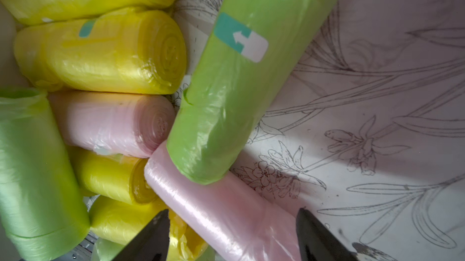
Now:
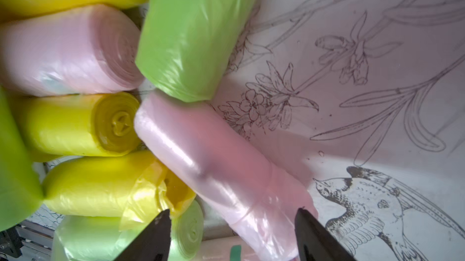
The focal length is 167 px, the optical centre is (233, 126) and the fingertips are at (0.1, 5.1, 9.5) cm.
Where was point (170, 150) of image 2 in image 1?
[187, 210]
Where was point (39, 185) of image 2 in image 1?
[87, 215]
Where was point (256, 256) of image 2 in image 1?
out of view
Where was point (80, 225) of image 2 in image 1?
[114, 246]
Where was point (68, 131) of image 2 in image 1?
[111, 183]
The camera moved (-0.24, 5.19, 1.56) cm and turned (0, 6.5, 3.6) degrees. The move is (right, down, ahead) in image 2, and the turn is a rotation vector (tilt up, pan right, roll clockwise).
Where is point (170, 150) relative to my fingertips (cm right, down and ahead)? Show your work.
Same point in image 1: (187, 210)
Lens distortion: small
Corrected for the turn = (187, 210) rotated by (0, -6.5, -3.6) degrees = (172, 217)
Shift in y = 217 - 150 = 67 px
Pixels from centre = 217 - 126 = 91 px
Depth = (focal length × move down - pixels from centre × move ahead) / shift = (167 × 5.19 - 91 × 1.56) / 67 = (866.73 - 141.96) / 67 = 724.77 / 67 = 10.8 cm
Right of the camera = (x - centre x) × depth / focal length = (170 - 233) × 10.8 / 167 = -4.1 cm
Down from the camera = (y - centre y) × depth / focal length = (150 - 126) × 10.8 / 167 = 1.6 cm
From the fingertips = (right, down, depth) - fingertips = (-4.1, 1.6, 10.8) - (0.1, 5.1, 9.5) = (-4.2, -3.5, 1.3) cm
Would closing now pinch that exact spot? no
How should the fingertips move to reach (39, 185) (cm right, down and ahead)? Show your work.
Same point in image 1: (87, 215)
Lens distortion: small
Corrected for the turn = (87, 215) rotated by (0, -6.5, -3.6) degrees = (57, 236)
Shift in y = 236 - 185 = 51 px
Pixels from centre = 236 - 126 = 110 px
Depth = (focal length × move down - pixels from centre × move ahead) / shift = (167 × 5.19 - 110 × 1.56) / 51 = (866.73 - 171.6) / 51 = 695.13 / 51 = 13.6 cm
Right of the camera ≈ -15.8 cm
Down from the camera ≈ 4.5 cm
From the fingertips = (right, down, depth) - fingertips = (-15.8, 4.5, 13.6) - (0.1, 5.1, 9.5) = (-15.9, -0.6, 4.1) cm
Would closing now pinch that exact spot? no
